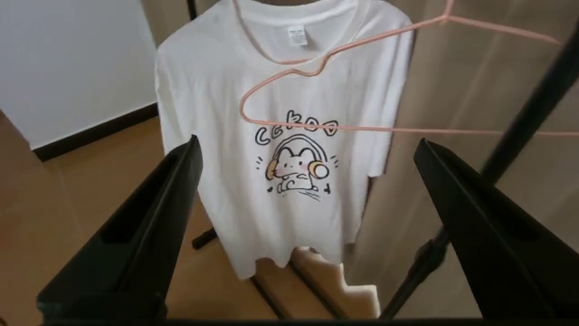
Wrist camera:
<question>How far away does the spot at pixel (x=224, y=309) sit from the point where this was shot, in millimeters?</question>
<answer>Approx. 1065 mm.</answer>
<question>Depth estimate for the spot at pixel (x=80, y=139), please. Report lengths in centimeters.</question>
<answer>Approx. 159.4 cm.</answer>
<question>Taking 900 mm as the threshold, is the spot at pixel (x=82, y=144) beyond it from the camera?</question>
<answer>Yes.</answer>
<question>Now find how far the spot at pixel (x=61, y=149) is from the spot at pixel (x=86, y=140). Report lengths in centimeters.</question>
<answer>Approx. 12.3 cm.</answer>
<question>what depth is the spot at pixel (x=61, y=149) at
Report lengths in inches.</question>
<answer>Approx. 61.1 in.</answer>
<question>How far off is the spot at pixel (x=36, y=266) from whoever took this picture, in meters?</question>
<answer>Approx. 1.125 m.</answer>
